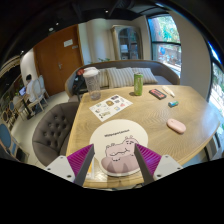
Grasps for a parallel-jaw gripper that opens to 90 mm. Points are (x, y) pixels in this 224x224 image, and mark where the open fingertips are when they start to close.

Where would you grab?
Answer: [[167, 101], [173, 108]]

